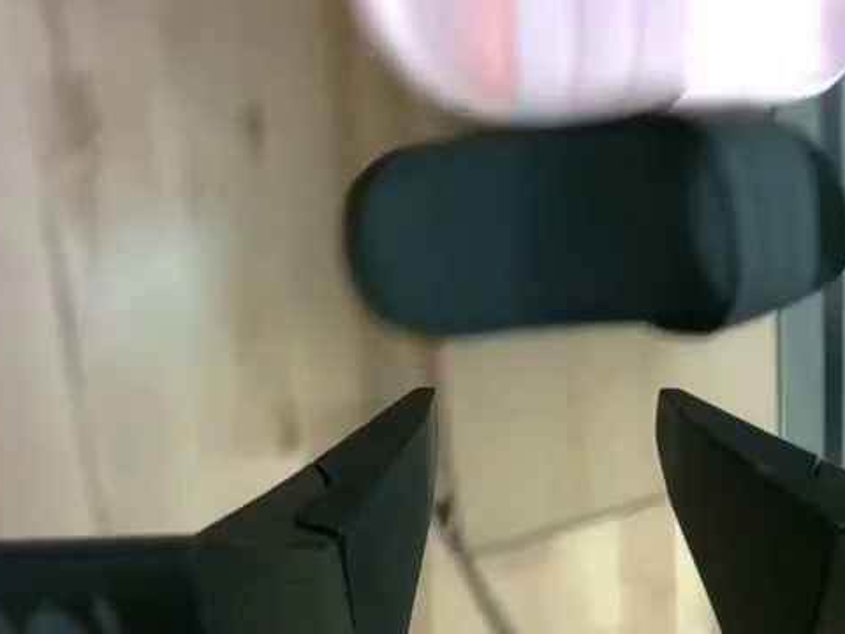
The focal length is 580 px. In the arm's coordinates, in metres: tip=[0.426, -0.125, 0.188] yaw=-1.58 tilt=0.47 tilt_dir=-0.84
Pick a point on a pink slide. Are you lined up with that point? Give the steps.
Pink slide: pixel (608, 43)
Spot straight below the gripper: (424, 347)
Error right in the picture ≈ 0.064 m
Error up in the picture ≈ 0.115 m
Picture right, in the arm's axes = (cos(yaw), sin(yaw)) = (cos(-1.58), sin(-1.58)) = (-0.009, -1.000)
Picture up, in the arm's axes = (-sin(yaw), cos(yaw)) = (1.000, -0.009)
Move = error right · picture right + error up · picture up = 0.064 · (-0.009, -1.000) + 0.115 · (1.000, -0.009) = (0.114, -0.065) m
Target = tip + move = (0.426, -0.125) + (0.114, -0.065) = (0.540, -0.190) m
Length of the move = √(0.114² + (-0.065)²) = 0.131 m
Lined up (within 0.02 m)? 0.131 ≥ 0.02, so no
